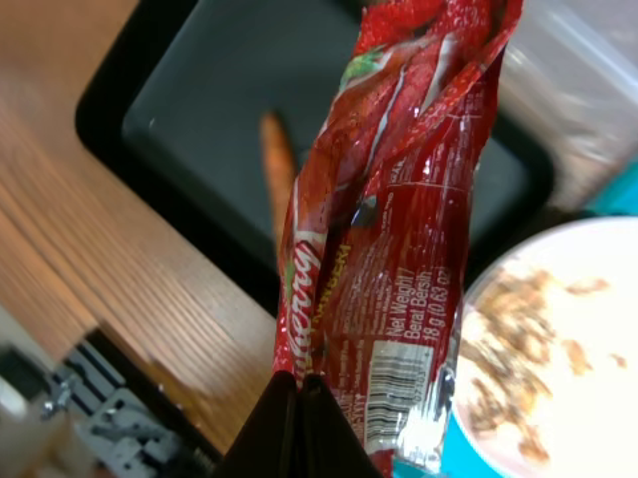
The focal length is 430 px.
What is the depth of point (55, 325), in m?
0.37
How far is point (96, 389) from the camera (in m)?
0.34
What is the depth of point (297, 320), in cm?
10.0
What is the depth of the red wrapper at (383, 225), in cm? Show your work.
Real size ≈ 4.6 cm
Endpoints: (290, 208), (466, 240)
Size in pixels = √((466 − 290)² + (240 − 208)²) = 179 px
Distance from the camera = focal length × real size ÷ size in pixels = 430 × 4.6 ÷ 179 = 11.1 cm
